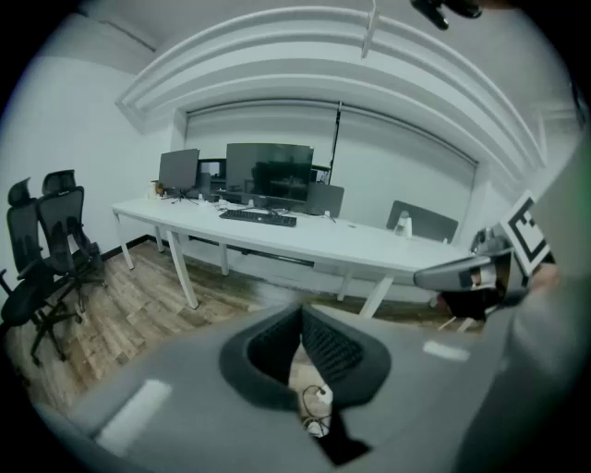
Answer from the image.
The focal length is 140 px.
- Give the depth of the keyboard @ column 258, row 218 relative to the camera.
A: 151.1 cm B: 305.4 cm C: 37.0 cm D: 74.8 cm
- D
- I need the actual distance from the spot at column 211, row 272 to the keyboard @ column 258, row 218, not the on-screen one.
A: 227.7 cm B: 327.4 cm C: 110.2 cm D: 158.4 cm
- C
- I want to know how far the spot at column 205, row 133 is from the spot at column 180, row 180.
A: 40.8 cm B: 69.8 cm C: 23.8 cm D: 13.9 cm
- B
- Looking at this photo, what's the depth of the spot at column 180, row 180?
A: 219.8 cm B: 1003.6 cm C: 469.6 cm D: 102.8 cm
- D
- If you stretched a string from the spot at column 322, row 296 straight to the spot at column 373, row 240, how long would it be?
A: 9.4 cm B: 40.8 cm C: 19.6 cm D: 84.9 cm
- D
